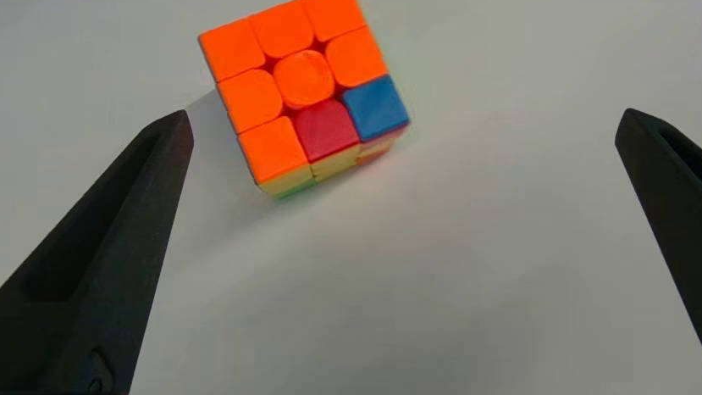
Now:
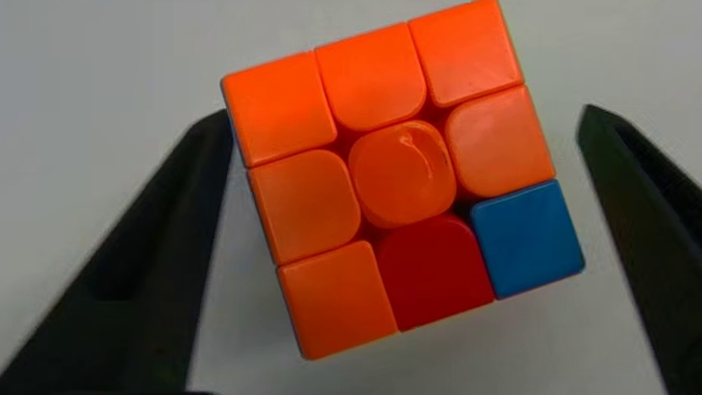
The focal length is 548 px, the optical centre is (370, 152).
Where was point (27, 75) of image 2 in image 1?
[58, 72]
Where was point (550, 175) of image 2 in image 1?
[386, 72]
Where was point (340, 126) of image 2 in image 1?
[267, 56]
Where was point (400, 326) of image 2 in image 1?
[308, 160]
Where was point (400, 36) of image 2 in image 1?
[296, 6]
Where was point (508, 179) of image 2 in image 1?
[362, 76]
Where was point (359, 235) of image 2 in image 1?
[282, 113]
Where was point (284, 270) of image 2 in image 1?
[241, 136]
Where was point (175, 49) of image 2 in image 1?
[160, 47]
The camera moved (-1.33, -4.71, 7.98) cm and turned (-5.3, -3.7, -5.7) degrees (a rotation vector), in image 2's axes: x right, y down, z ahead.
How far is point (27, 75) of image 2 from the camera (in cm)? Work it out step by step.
In image 1: (58, 72)
Lens distortion: small
Corrected for the turn = (58, 72) rotated by (5.3, 3.7, 5.7) degrees = (109, -6)
Shift in x = 109 - 27 = 82 px
Pixels from centre = 109 - 370 = -261 px
Depth = (focal length · move right - pixels from centre · move ahead) / shift = (548 · (-1.33) - (-261) · 7.98) / 82 = (-728.84 - (-2082.78)) / 82 = 1353.94 / 82 = 16.5 cm
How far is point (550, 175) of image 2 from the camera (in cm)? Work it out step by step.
In image 1: (386, 72)
Lens distortion: small
Corrected for the turn = (386, 72) rotated by (5.3, 3.7, 5.7) degrees = (433, 23)
Shift in y = 23 - 175 = -152 px
Pixels from centre = 23 - 152 = -129 px
Depth = (focal length · move down - pixels from centre · move ahead) / shift = (548 · (-4.71) - (-129) · 7.98) / (-152) = (-2581.08 - (-1029.42)) / (-152) = -1551.66 / (-152) = 10.2 cm
